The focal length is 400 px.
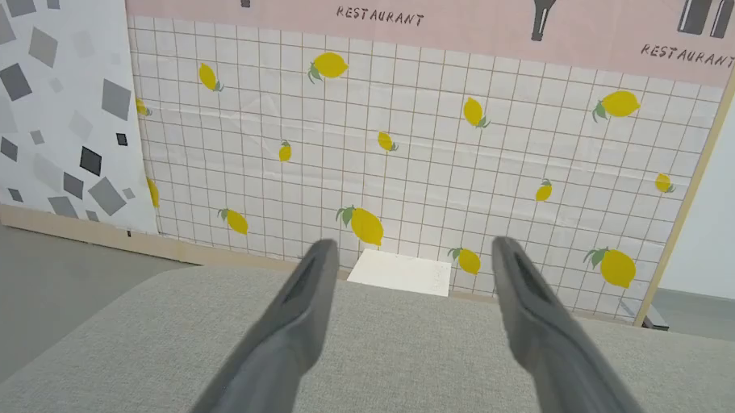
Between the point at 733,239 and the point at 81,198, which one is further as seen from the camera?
the point at 81,198

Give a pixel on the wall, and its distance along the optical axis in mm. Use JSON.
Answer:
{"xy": [411, 148], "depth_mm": 873}

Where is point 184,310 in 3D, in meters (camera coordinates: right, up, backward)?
(-0.176, -0.101, -0.392)

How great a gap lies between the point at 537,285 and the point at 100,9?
45.13 inches

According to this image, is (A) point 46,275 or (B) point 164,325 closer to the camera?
(B) point 164,325

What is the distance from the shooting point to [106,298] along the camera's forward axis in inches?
38.33

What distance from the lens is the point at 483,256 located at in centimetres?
91.8

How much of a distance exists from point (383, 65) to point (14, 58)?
3.038 feet

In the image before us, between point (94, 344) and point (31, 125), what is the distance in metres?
1.022

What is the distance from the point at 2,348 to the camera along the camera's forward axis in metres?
0.815

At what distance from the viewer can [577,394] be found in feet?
0.197

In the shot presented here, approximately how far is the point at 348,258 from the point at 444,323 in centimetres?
64.1

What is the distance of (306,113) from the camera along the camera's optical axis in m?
0.901

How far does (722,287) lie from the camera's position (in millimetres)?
983

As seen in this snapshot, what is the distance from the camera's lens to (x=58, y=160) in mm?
1099

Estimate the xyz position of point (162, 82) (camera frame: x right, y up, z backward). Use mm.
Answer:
(-468, 284, -953)

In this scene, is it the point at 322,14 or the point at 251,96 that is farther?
the point at 251,96

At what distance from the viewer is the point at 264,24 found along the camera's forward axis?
85.6 cm
